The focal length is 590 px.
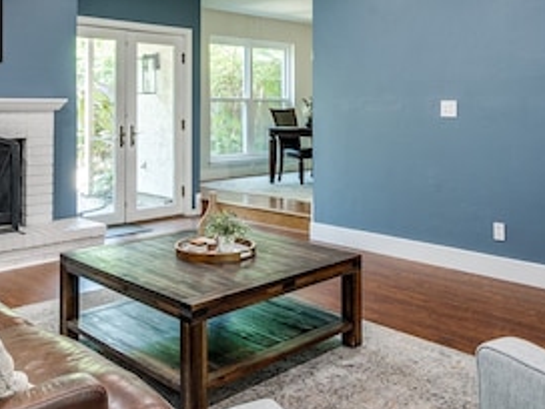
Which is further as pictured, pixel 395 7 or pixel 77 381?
pixel 395 7

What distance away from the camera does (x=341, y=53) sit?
4.93 meters

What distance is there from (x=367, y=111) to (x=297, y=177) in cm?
387

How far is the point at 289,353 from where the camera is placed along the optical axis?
266cm

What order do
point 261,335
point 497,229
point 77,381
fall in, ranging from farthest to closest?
point 497,229
point 261,335
point 77,381

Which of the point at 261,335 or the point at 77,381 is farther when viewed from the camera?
the point at 261,335

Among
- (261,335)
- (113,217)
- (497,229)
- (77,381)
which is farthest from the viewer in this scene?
(113,217)

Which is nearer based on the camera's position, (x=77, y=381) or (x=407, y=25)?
(x=77, y=381)

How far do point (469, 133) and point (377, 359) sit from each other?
2.09 metres

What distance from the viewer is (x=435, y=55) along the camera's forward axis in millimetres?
4387

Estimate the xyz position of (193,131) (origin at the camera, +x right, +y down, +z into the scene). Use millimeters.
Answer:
(-875, -819, 6379)

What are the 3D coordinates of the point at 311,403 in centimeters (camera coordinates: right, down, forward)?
(14, 76, 246)

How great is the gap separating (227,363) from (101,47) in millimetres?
3970

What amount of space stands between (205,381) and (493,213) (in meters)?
2.70

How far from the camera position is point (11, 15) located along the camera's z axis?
174 inches

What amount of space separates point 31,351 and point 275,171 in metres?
6.43

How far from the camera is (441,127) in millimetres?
4434

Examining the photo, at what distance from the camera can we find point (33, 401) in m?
1.23

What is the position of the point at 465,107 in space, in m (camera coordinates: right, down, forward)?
(1.39, -0.72, 4.30)

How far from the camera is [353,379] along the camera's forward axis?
8.77 feet

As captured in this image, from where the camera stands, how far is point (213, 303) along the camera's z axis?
2.32m

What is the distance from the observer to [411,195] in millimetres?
4659

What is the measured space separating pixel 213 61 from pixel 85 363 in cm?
685
